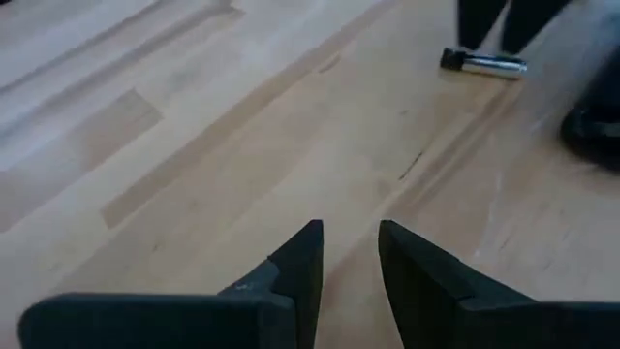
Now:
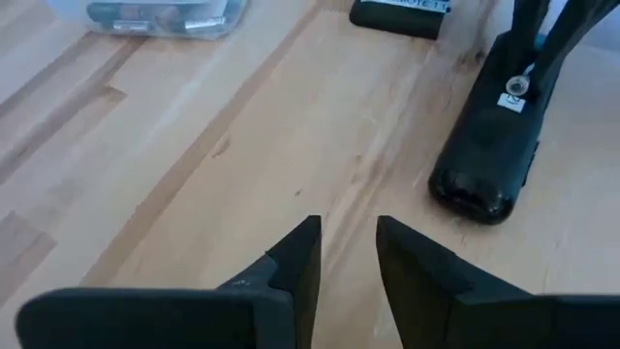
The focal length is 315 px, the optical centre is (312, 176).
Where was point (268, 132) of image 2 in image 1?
[378, 57]
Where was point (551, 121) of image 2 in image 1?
out of view
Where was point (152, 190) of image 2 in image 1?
[254, 90]
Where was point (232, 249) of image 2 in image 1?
[326, 152]
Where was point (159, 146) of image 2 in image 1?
[266, 55]
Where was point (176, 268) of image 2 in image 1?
[267, 158]
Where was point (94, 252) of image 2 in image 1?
[192, 131]
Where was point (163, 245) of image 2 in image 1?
[257, 137]
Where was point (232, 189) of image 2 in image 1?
[333, 100]
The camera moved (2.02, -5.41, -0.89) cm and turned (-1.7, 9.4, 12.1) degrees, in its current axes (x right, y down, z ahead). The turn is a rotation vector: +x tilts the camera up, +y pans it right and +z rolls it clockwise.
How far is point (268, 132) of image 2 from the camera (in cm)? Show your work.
Match in image 1: (378, 57)
Lens distortion: small
Without the rotation = (378, 57) rotated by (1.7, -9.4, -12.1) degrees = (299, 42)
Shift in y = 42 - 132 = -90 px
Pixels from centre = 42 - 176 = -134 px
Depth = (focal length × move down - pixels from centre × move ahead) / shift = (315 × (-5.41) - (-134) × (-0.89)) / (-90) = (-1704.15 - 119.26) / (-90) = -1823.41 / (-90) = 20.3 cm
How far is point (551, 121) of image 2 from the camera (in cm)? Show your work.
Match in image 1: out of view, so can't triangulate
Estimated depth ≈ 18.5 cm
